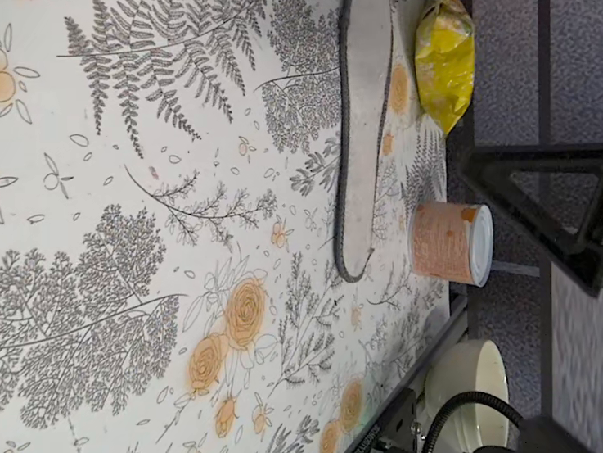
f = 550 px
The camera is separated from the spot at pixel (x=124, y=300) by 261 mm.
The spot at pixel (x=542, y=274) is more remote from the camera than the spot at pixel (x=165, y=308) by 432 mm.
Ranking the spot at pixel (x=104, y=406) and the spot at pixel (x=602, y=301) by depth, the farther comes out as the spot at pixel (x=602, y=301).
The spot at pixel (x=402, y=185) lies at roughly 550 mm from the camera.
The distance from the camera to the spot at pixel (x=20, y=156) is 204 mm.
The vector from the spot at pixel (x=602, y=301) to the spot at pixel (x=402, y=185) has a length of 304 mm.
